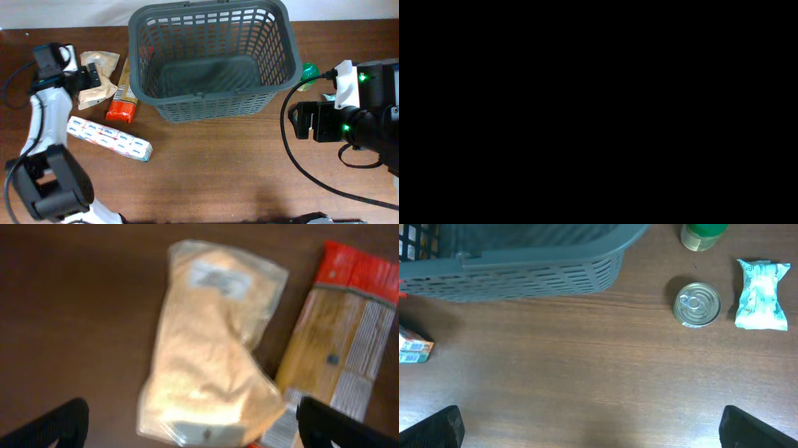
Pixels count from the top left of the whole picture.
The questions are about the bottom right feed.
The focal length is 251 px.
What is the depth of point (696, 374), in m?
0.45
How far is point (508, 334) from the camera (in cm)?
50.1
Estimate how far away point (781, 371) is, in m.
0.43
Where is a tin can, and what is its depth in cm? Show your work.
Pixel: (697, 304)
Opposite edges: (674, 305), (721, 305)
Apparent span = 721 - 674 = 47 px
Real span ≈ 7.8 cm
Depth = focal length · real span / apparent span = 251 · 7.8 / 47 = 41.7 cm
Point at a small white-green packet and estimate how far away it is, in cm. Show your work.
Pixel: (763, 294)
Opposite edges: (760, 329), (764, 260)
Apparent span = √((764 - 760)² + (329 - 260)²) = 69 px
Real span ≈ 12.0 cm
Depth = focal length · real span / apparent span = 251 · 12.0 / 69 = 43.7 cm
